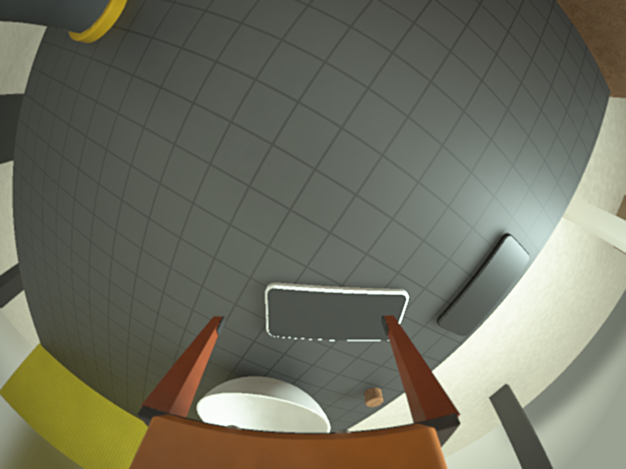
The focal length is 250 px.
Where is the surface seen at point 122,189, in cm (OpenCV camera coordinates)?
(-20.6, -4.9, 21.5)

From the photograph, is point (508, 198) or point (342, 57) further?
point (508, 198)

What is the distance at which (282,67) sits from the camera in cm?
17.8

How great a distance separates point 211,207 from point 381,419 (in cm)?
261.4

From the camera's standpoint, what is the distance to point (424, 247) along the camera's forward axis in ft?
0.783

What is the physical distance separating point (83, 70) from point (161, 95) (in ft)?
0.458

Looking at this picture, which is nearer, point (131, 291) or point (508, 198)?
point (508, 198)

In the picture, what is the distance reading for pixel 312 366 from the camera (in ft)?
1.003

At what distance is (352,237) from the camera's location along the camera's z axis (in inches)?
9.25

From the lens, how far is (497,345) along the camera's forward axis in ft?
5.134

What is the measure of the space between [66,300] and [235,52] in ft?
1.575

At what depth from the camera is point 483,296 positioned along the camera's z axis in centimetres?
25.5

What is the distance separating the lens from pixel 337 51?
171mm

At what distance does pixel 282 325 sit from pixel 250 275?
2.71 inches

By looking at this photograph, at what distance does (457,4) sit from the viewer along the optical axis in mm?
142

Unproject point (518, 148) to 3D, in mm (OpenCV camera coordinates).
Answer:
(221, -93, 195)
